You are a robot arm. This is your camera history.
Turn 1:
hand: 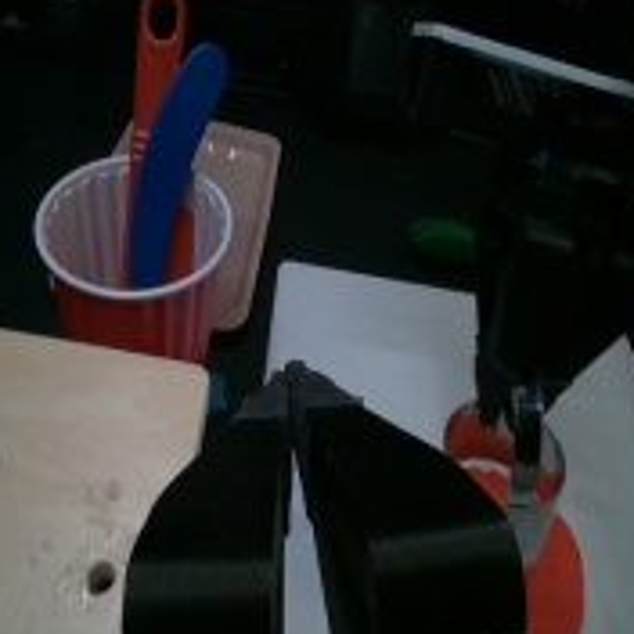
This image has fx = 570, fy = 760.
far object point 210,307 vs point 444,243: Point 444,243
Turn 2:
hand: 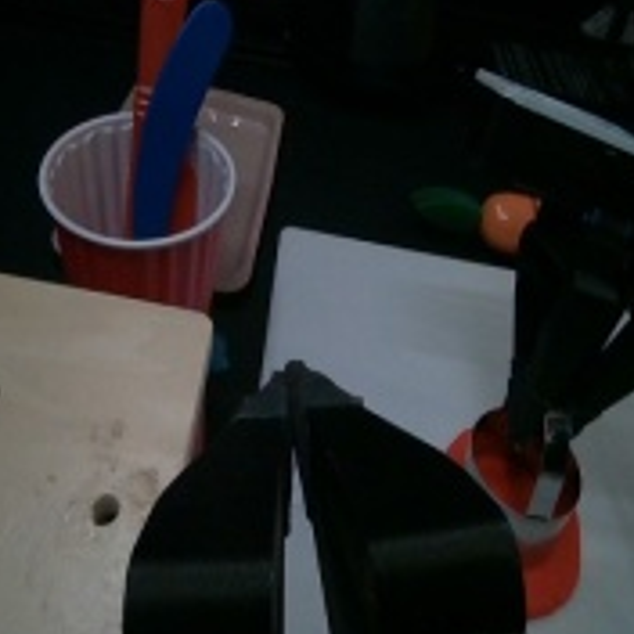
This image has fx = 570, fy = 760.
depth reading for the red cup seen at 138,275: 24.9 cm
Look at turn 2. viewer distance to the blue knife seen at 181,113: 29.0 cm
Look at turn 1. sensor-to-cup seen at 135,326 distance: 24.8 cm
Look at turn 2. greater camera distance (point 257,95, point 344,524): Point 257,95
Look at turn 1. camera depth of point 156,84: 29.1 cm
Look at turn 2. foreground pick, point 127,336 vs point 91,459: Point 91,459
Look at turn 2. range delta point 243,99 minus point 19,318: 30.4 cm
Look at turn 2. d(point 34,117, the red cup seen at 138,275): 29.9 cm
